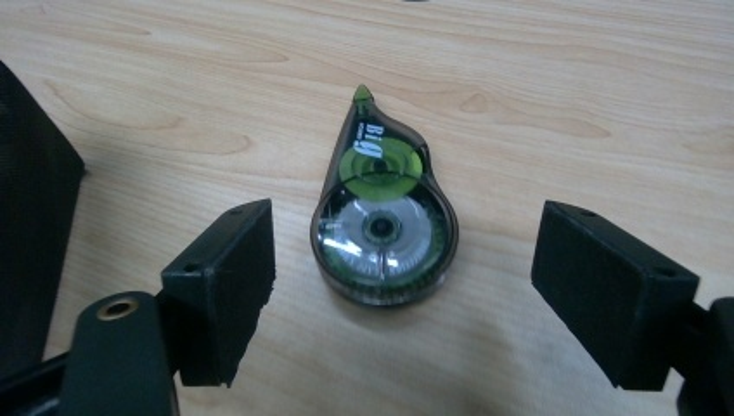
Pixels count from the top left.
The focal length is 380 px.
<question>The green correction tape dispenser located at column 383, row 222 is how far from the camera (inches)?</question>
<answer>4.9 inches</answer>
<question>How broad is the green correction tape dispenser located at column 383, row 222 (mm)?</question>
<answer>50 millimetres</answer>
